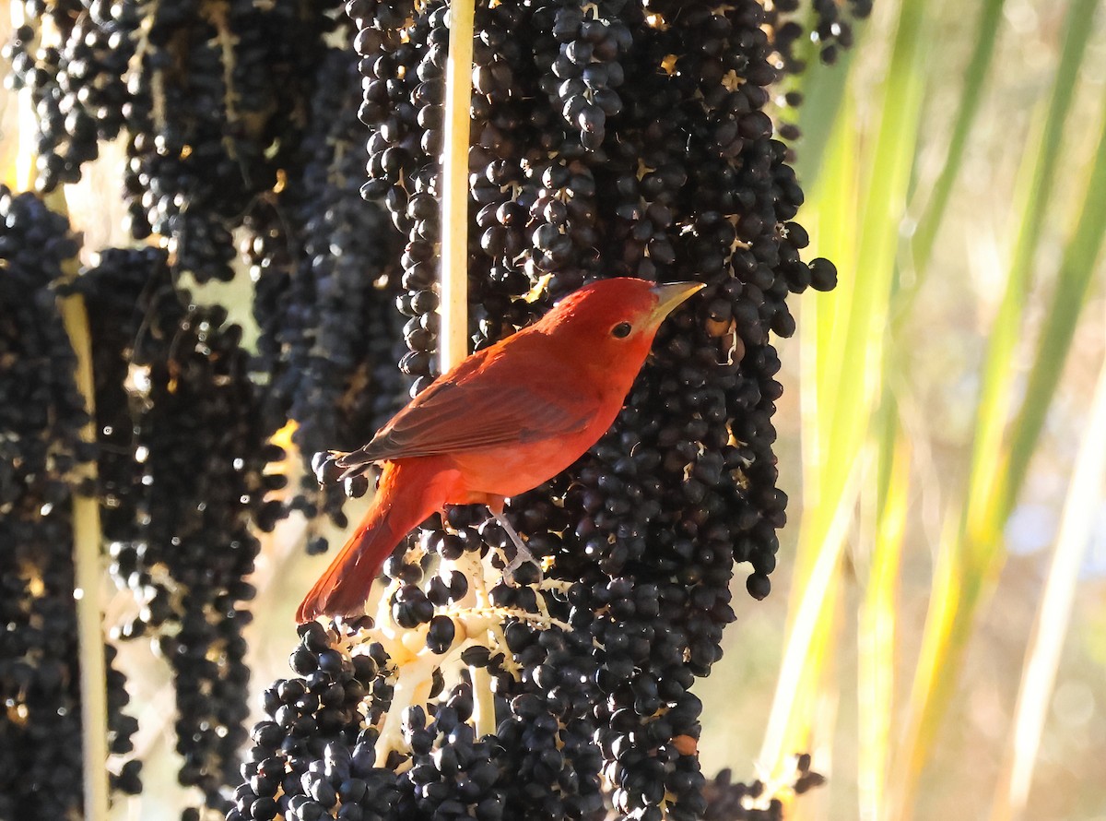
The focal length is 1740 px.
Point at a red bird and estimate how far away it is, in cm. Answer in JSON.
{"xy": [499, 423], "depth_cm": 58.8}
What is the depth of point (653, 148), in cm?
53.2
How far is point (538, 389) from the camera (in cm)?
59.1
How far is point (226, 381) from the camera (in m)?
0.676
